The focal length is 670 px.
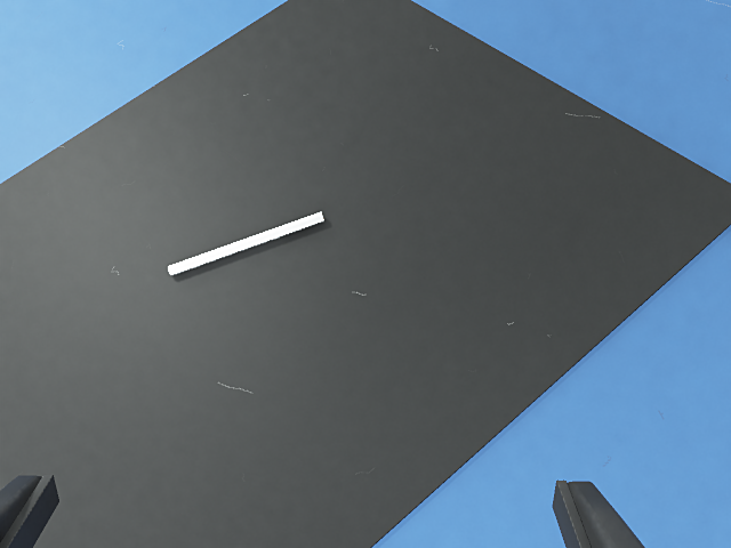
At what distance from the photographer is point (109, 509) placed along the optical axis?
8.08 inches

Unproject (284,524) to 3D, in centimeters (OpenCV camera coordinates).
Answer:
(-2.3, 7.2, 19.3)

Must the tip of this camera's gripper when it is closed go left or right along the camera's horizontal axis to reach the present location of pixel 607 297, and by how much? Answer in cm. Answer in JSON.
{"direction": "right", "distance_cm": 8.9}

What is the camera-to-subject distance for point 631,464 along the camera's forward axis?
18.5cm

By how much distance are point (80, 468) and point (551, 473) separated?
14.6 centimetres

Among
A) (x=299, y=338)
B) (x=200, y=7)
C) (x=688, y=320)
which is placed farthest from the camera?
(x=200, y=7)

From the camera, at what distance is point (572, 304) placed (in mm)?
214

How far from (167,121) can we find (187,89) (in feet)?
0.068

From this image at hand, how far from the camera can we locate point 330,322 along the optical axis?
0.227 m

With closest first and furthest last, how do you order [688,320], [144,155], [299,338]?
[688,320], [299,338], [144,155]

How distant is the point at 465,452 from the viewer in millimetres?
194

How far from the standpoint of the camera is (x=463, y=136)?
26.3 cm

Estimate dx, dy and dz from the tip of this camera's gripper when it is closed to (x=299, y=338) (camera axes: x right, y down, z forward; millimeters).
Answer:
(-10, -21, 94)

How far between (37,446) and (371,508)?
0.115 m

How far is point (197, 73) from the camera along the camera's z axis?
0.317 metres

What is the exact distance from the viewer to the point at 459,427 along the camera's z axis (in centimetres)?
19.9

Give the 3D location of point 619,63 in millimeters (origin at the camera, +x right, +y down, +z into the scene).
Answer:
(102, -85, 270)

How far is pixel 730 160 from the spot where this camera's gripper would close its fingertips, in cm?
19.1

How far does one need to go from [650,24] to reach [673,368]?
0.515 ft

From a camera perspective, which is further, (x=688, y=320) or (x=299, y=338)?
(x=299, y=338)

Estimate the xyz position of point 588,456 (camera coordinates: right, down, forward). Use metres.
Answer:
(0.063, 0.051, 0.188)

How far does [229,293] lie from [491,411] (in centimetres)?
10.2

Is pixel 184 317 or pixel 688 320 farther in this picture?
pixel 184 317

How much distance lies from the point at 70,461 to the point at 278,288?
0.288ft

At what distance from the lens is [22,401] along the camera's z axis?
23.3 centimetres
